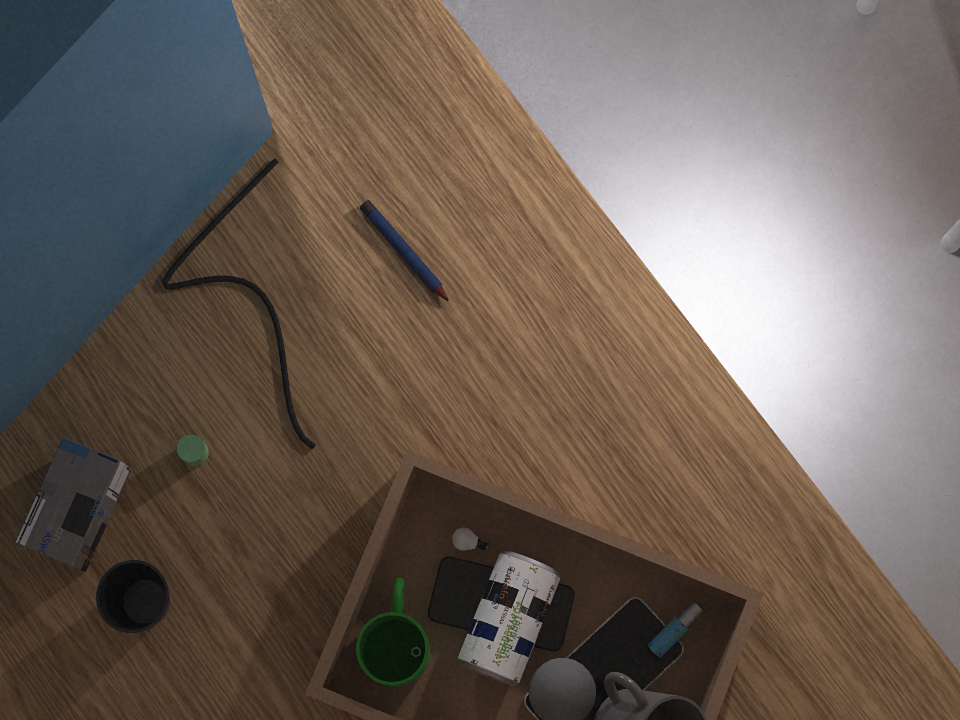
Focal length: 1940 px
Distance of the marker at (403, 249) relative to the cup at (132, 596)?

1.5 feet

Camera-to-ball at (562, 690) range?

6.2 feet

Checking: how far is the mug at (393, 645) from my camera right now?

6.4 feet

Estimate the camera's range to the cup at (132, 596).

6.5 feet

How far away from the viewer does the marker at (403, 249) sit?

6.7 feet

how far away is point (864, 677) from the camera in this shot

6.4 feet

